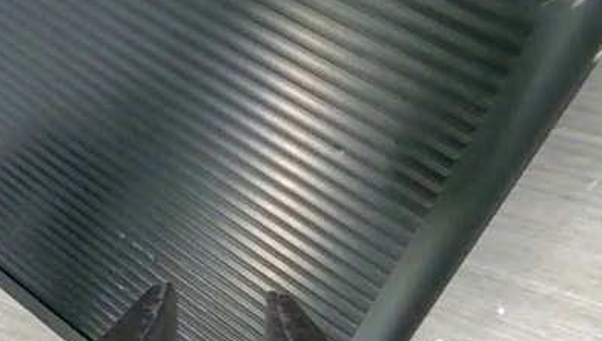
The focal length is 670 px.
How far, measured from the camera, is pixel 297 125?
0.191 m

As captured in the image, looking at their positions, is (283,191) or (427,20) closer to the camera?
(427,20)

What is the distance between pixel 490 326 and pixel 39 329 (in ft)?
0.844

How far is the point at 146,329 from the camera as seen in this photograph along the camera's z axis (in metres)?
0.109

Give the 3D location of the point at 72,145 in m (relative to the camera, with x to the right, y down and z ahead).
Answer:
(-0.082, -0.009, 0.232)

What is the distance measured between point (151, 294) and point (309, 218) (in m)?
0.072

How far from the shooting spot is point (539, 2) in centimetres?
15.7

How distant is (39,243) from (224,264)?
8.9 cm

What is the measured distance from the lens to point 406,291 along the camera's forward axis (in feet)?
0.622

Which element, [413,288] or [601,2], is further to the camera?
[413,288]

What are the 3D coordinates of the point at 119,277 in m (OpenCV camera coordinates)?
(-0.068, 0.040, 0.240)

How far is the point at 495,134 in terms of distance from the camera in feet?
0.553

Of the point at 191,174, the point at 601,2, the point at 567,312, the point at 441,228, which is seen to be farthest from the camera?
the point at 567,312

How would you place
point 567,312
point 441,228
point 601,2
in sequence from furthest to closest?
point 567,312
point 441,228
point 601,2

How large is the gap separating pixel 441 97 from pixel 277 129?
4.8 centimetres

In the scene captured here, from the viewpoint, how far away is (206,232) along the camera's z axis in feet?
0.708

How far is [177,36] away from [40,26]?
5.7cm

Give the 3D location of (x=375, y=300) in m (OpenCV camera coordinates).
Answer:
(0.021, 0.038, 0.194)

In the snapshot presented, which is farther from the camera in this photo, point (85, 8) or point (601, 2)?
point (85, 8)

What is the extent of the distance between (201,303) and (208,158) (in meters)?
0.052

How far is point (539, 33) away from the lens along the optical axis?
0.159 meters

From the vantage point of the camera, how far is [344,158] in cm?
18.8

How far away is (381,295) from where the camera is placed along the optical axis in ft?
0.631
